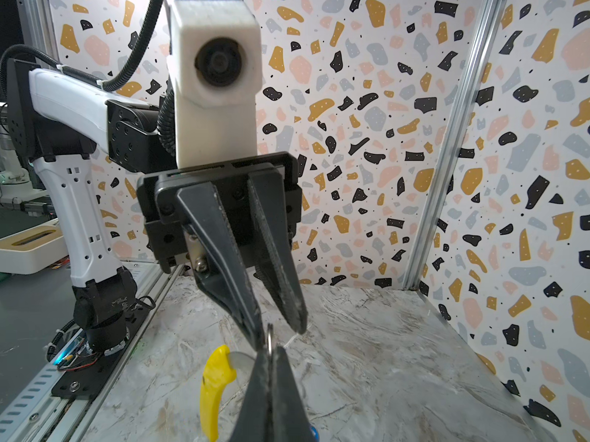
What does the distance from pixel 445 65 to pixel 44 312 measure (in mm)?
1098

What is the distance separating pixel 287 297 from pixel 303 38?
686mm

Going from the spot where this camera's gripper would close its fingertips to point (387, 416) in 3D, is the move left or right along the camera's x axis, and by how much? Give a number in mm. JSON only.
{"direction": "right", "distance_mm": 161}

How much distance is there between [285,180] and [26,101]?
14.59 inches

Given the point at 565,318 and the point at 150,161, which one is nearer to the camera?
the point at 150,161

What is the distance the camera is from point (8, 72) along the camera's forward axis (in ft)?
0.882

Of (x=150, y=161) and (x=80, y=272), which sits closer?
(x=150, y=161)

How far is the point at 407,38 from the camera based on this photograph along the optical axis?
640 millimetres

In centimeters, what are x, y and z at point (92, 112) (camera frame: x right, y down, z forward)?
(-21.7, -10.9, 24.4)

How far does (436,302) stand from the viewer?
0.749 meters

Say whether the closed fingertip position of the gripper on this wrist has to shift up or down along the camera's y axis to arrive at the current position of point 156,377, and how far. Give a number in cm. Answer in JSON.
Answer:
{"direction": "down", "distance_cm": 20.9}

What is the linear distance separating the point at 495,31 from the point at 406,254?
56.3cm

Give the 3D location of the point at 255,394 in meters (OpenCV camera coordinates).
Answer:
(-0.012, 0.046, 0.070)

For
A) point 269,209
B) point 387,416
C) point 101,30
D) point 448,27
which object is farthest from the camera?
point 448,27

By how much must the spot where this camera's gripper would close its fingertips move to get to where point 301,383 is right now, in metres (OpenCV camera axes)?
(0.020, 0.226, 0.362)

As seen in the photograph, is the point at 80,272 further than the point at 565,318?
No

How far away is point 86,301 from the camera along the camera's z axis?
1.236ft

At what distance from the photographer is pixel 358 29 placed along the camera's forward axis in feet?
2.051

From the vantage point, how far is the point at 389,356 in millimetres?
546

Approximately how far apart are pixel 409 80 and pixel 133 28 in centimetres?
69.8

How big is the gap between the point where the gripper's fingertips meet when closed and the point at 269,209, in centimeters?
6.8

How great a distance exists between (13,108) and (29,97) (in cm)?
2.8

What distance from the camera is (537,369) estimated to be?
49.7 cm

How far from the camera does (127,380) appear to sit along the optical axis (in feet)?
1.325

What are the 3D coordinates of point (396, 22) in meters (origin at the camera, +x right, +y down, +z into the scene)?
(0.244, -0.455, 0.628)

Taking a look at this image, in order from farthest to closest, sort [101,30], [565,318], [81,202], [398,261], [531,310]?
[398,261]
[101,30]
[531,310]
[565,318]
[81,202]

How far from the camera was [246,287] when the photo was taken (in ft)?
0.345
